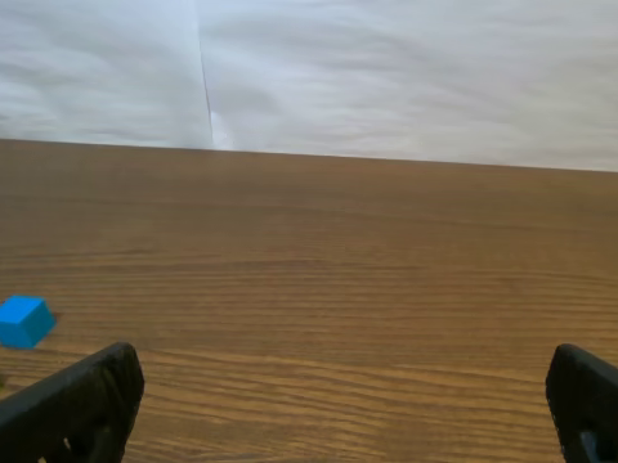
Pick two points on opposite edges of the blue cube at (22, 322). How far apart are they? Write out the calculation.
Actual size ≈ 4.1 cm
Opposite edges: (4, 301), (39, 342)
Apparent size = √((39 − 4)² + (342 − 301)²) = 54 px
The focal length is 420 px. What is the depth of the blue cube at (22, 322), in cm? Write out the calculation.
Distance = focal length × actual size / apparent size = 420 × 4.1 / 54 = 31.9 cm
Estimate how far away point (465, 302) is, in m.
0.370
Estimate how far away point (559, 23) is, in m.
0.520
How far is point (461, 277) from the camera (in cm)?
40.2
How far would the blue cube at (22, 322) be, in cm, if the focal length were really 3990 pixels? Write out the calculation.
Distance = focal length × actual size / apparent size = 3990 × 4.1 / 54 = 302.9 cm
